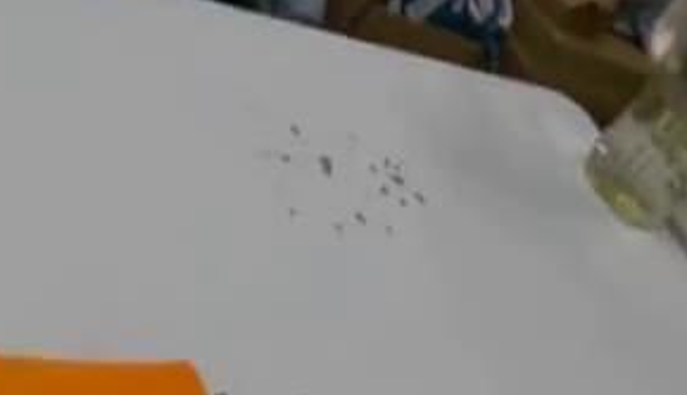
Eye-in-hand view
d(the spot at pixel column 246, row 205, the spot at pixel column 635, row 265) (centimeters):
33
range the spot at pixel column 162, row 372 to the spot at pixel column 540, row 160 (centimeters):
42
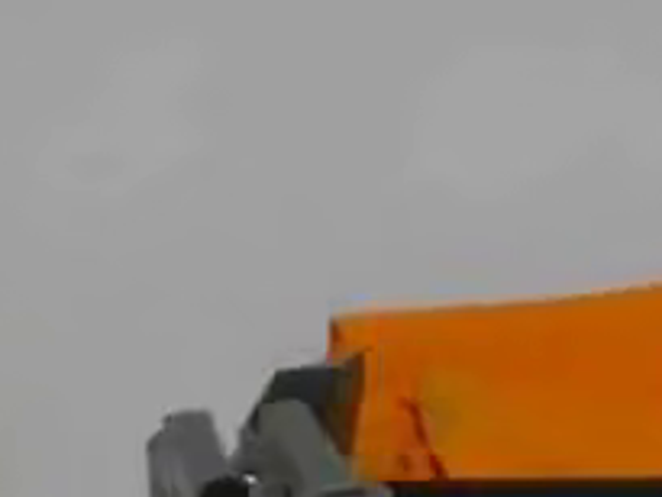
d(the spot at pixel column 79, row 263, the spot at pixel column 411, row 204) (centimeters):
11
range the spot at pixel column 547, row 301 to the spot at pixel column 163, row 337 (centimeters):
12
